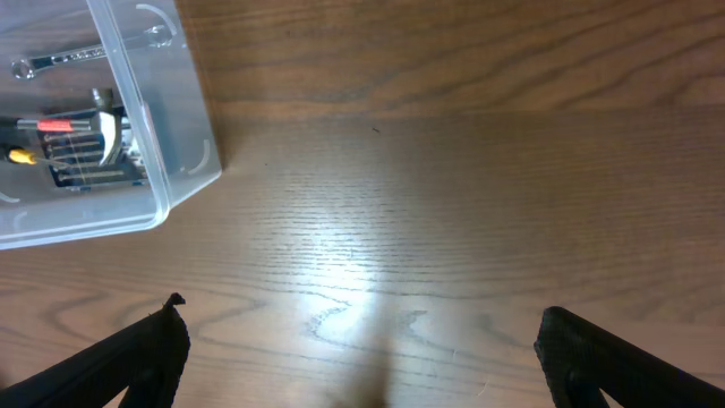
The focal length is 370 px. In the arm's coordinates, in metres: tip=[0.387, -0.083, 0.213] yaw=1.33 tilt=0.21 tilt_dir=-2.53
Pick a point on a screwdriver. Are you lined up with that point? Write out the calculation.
Screwdriver: pixel (18, 156)
Going straight down, the gripper lands at: (402, 167)
Gap right in the picture ≈ -0.378 m
Gap up in the picture ≈ -0.001 m
Picture right, in the arm's axes = (cos(yaw), sin(yaw)) = (cos(1.33), sin(1.33)) = (0.238, 0.971)
Picture up, in the arm's axes = (-sin(yaw), cos(yaw)) = (-0.971, 0.238)
Move = gap right × picture right + gap up × picture up = -0.378 × (0.238, 0.971) + (-0.001) × (-0.971, 0.238) = (-0.089, -0.367) m
Target = tip + move = (0.387, -0.083) + (-0.089, -0.367) = (0.298, -0.450) m
Distance to move = √((-0.089)² + (-0.367)²) = 0.378 m
Lined up (within 0.02 m)? 0.378 ≥ 0.02, so no
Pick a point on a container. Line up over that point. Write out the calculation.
Container: pixel (64, 204)
Going straight down, the gripper lands at: (402, 167)
Gap right in the picture ≈ -0.334 m
Gap up in the picture ≈ -0.047 m
Picture right, in the arm's axes = (cos(yaw), sin(yaw)) = (cos(1.33), sin(1.33)) = (0.238, 0.971)
Picture up, in the arm's axes = (-sin(yaw), cos(yaw)) = (-0.971, 0.238)
Move = gap right × picture right + gap up × picture up = -0.334 × (0.238, 0.971) + (-0.047) × (-0.971, 0.238) = (-0.034, -0.335) m
Target = tip + move = (0.387, -0.083) + (-0.034, -0.335) = (0.353, -0.418) m
Distance to move = √((-0.034)² + (-0.335)²) = 0.337 m
Lined up before moving (within 0.02 m)? 0.337 ≥ 0.02, so no
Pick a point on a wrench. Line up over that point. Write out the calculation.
Wrench: pixel (156, 37)
Going straight down, the gripper lands at: (402, 167)
Gap right in the picture ≈ -0.211 m
Gap up in the picture ≈ 0.105 m
Picture right, in the arm's axes = (cos(yaw), sin(yaw)) = (cos(1.33), sin(1.33)) = (0.238, 0.971)
Picture up, in the arm's axes = (-sin(yaw), cos(yaw)) = (-0.971, 0.238)
Move = gap right × picture right + gap up × picture up = -0.211 × (0.238, 0.971) + 0.105 × (-0.971, 0.238) = (-0.152, -0.180) m
Target = tip + move = (0.387, -0.083) + (-0.152, -0.180) = (0.235, -0.263) m
Distance to move = √((-0.152)² + (-0.180)²) = 0.236 m
Lined up before moving (within 0.02 m)? 0.236 ≥ 0.02, so no
